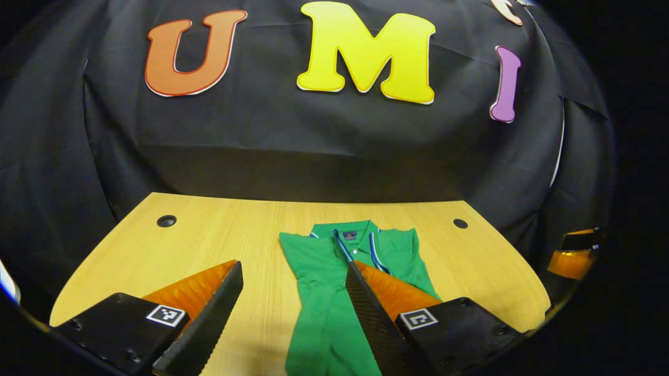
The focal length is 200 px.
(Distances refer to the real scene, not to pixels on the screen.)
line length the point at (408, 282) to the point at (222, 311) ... 32.5 centimeters
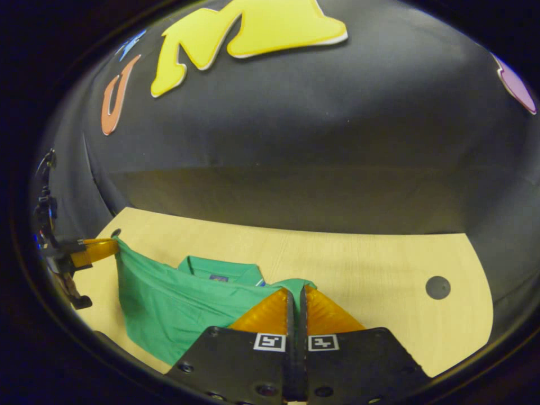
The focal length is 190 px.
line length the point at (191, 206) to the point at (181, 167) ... 13.0 centimeters
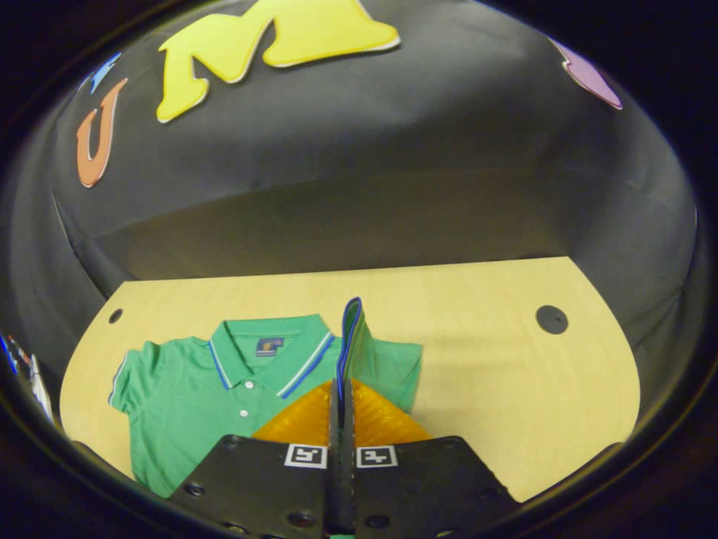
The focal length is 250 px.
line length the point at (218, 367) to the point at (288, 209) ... 24.9 centimeters
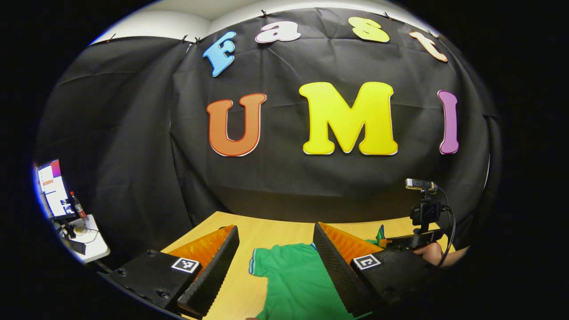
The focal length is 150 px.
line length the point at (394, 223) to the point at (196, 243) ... 66.1 centimeters
